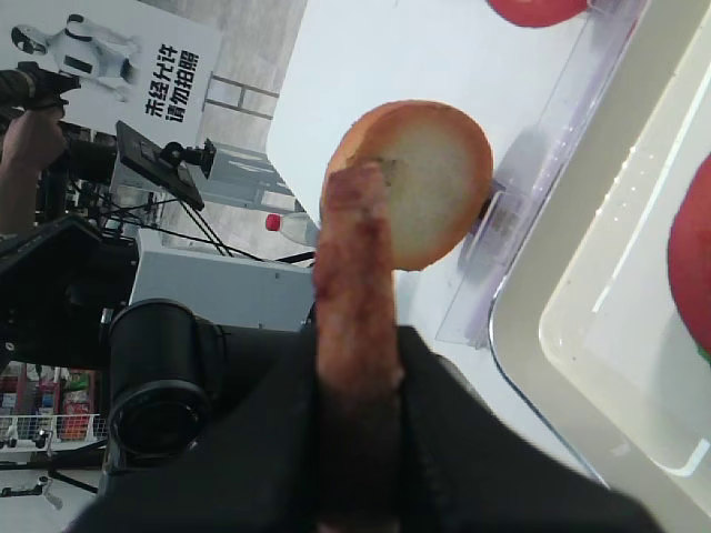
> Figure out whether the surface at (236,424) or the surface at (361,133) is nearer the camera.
surface at (236,424)
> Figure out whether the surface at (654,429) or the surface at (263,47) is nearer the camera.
surface at (654,429)
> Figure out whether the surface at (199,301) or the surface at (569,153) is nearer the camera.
surface at (569,153)
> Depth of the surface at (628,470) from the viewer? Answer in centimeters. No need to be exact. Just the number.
21
